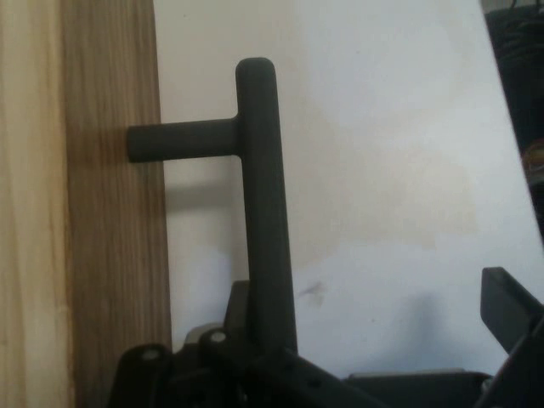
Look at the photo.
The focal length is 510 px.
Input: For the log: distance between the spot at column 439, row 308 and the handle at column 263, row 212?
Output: That's roughly 4.7 in.
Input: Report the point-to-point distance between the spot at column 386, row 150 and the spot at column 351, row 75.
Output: 1.6 in or so.
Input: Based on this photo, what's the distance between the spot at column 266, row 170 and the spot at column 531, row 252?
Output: Approximately 5.8 in.
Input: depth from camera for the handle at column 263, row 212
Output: I'd say 6.2 in.
